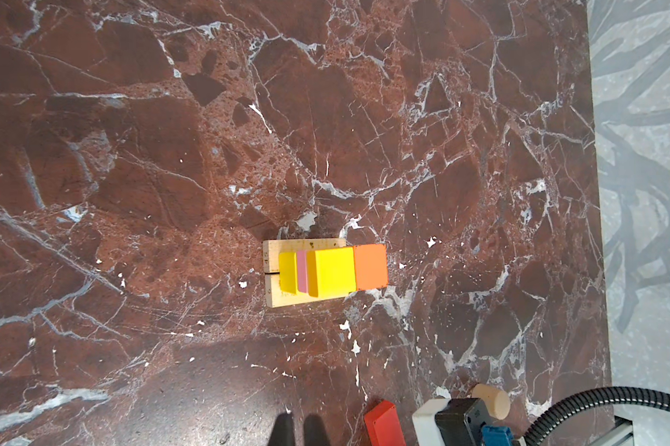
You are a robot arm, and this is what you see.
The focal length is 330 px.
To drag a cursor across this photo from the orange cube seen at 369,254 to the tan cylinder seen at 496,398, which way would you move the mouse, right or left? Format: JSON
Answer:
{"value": "right"}
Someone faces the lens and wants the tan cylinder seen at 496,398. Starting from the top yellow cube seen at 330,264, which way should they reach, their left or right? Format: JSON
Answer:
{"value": "left"}
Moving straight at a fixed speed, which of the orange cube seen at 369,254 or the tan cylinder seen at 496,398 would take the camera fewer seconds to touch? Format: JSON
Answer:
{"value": "the orange cube"}
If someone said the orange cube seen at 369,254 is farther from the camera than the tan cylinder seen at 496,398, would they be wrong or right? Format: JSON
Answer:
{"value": "wrong"}
